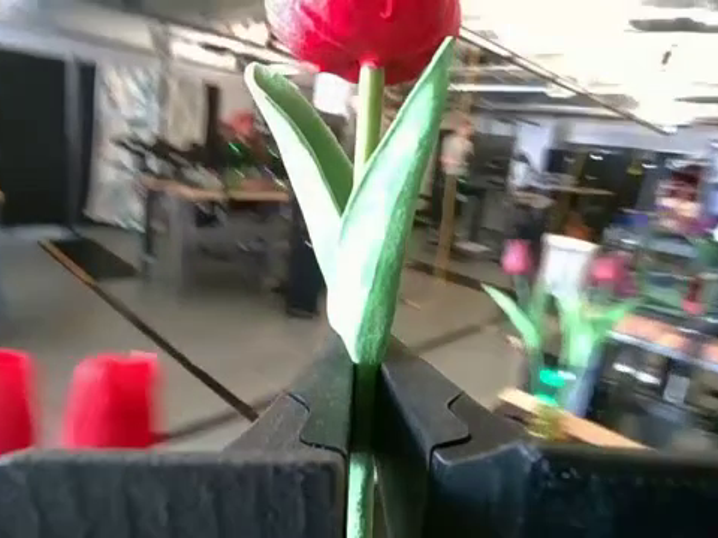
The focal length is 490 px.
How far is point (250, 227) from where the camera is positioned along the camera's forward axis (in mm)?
3980

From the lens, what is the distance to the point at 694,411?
2440 millimetres

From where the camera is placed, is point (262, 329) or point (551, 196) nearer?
point (262, 329)

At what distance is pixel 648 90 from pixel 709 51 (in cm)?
49.3

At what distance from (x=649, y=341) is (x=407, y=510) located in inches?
70.89

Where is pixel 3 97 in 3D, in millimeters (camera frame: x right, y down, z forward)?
(-3105, -1501, 3949)

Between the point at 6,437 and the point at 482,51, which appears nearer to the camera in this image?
the point at 6,437

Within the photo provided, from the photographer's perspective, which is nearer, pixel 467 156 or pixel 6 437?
pixel 6 437

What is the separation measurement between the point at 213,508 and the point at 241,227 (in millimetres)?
4016

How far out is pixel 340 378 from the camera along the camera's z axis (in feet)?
0.260

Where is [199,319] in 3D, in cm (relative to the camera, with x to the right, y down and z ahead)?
(-114.0, 35.7, 336.7)

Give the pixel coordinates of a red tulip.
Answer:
(367,30)

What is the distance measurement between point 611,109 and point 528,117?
760 millimetres

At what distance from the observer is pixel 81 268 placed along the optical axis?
13.171ft

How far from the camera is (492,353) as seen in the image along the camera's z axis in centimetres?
351.2

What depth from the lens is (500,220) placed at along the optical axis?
5.621 meters

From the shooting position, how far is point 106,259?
171.33 inches

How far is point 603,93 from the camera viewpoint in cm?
486.8
